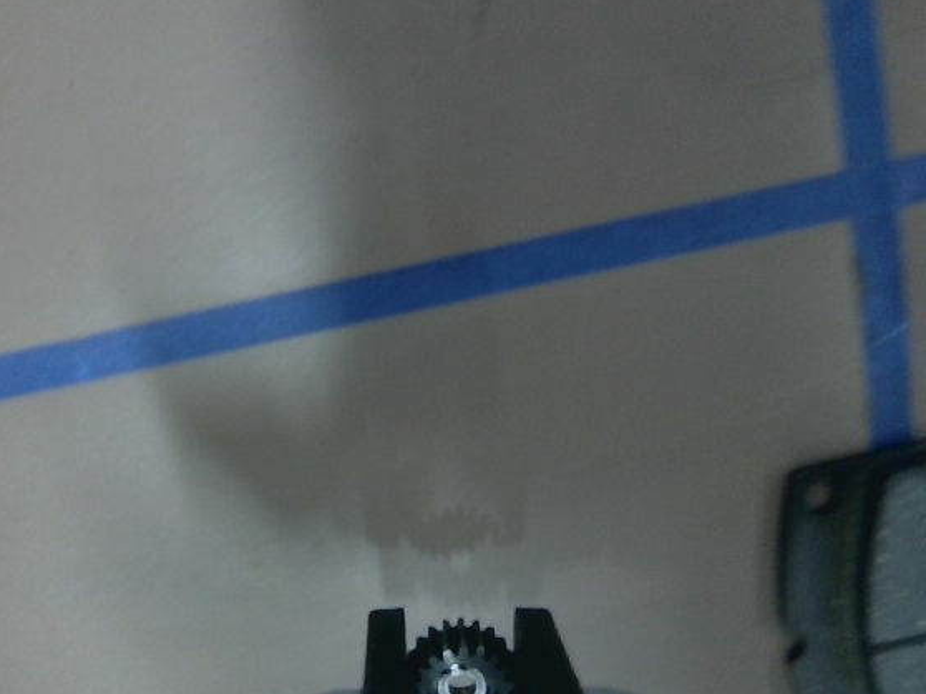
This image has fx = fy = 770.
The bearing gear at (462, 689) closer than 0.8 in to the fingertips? Yes.
